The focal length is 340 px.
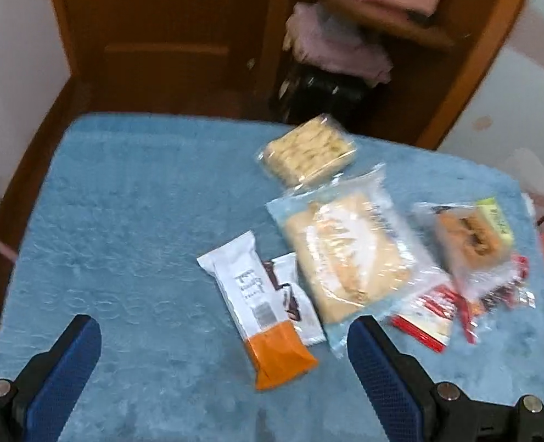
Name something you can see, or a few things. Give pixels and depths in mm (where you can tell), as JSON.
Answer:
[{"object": "blue towel-covered table", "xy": [124, 241], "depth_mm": 291}, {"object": "large clear bread packet", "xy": [349, 257]}, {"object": "cracker block", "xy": [308, 153], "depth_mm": 346}, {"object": "brown pastry packet", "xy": [472, 241], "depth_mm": 316}]

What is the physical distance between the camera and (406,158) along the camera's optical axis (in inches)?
16.11

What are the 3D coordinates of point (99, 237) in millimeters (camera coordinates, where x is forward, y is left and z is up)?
(288, 161, -15)

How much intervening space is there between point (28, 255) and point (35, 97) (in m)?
1.098

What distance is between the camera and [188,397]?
0.238 metres

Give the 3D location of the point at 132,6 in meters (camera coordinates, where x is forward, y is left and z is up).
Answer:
(1.005, 0.491, 0.818)

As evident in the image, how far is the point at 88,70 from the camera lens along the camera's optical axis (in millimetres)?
1241

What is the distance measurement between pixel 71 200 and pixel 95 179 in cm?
3.4

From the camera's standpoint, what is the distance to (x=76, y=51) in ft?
3.738

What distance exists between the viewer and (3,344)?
0.219 m

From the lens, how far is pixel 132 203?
31.2cm

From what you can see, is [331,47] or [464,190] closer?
[464,190]

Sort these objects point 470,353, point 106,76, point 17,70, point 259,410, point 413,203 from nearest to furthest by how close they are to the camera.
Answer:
point 259,410 → point 470,353 → point 413,203 → point 17,70 → point 106,76

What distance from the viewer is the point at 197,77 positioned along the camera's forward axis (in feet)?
4.366

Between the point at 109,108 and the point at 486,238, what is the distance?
1399 millimetres

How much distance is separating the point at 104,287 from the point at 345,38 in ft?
3.046

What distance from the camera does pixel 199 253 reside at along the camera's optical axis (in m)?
0.299

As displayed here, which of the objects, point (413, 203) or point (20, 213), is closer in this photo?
point (413, 203)
